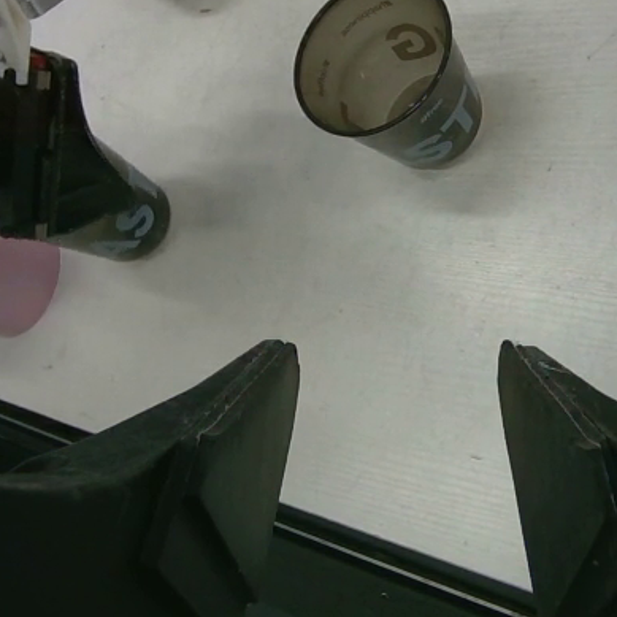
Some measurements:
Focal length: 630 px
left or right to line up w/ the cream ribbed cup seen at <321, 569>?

No cream ribbed cup in view, so I can't say.

